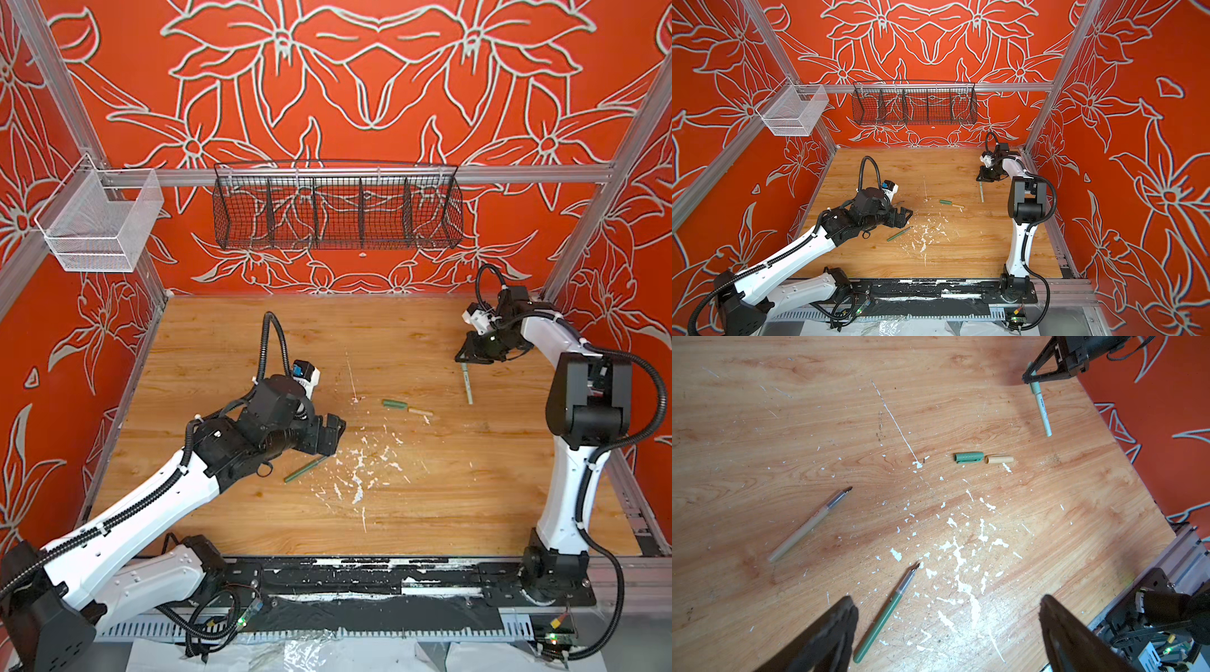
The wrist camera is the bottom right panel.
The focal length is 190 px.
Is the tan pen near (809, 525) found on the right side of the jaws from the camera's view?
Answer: no
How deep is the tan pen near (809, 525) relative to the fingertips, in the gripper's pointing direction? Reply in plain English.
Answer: I'd say 5.5 inches.
